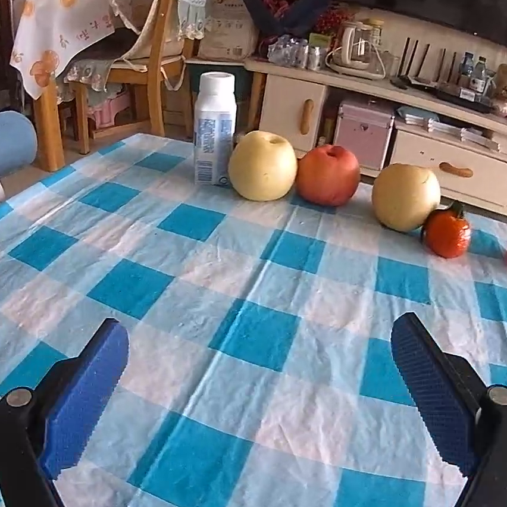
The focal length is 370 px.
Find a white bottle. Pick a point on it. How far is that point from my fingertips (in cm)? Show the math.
Where the fingertips would meet: at (261, 322), depth ≈ 12.9 cm
White bottle: at (216, 108), depth ≈ 39.9 cm
Ahead = object depth - fingertip depth = 39.9 - 12.9 = 27.0 cm
Right of the fingertips ≈ -4.9 cm
Down from the fingertips ≈ -16.5 cm
Straight-line distance = √(ahead² + right² + down²) = √(27.0² + (-4.9)² + (-16.5)²) = 32.0 cm
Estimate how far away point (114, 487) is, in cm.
15.0
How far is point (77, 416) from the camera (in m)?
0.072
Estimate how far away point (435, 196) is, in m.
0.372
